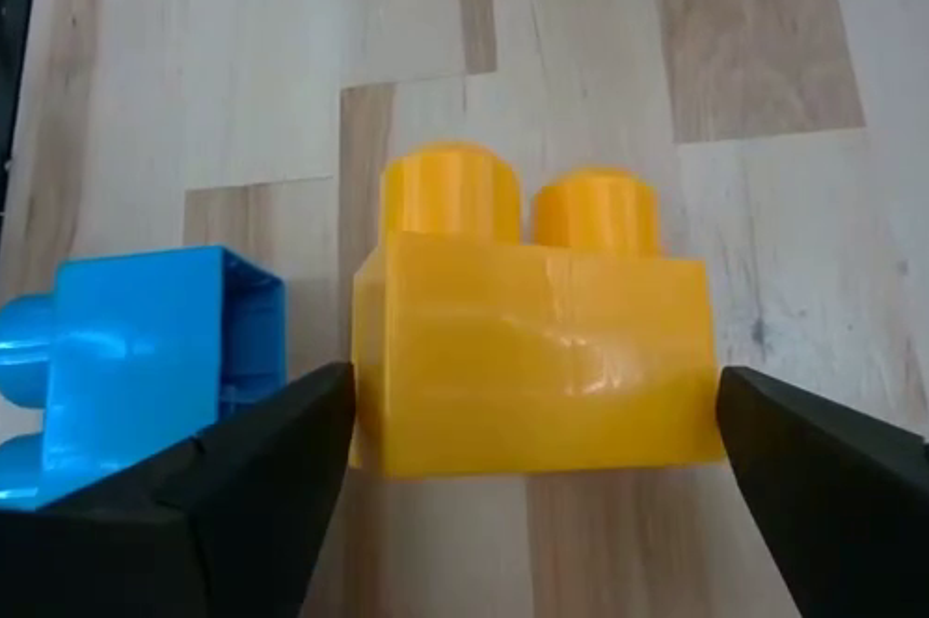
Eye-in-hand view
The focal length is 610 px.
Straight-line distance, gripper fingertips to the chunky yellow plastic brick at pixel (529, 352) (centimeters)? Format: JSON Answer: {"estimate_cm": 0.8}
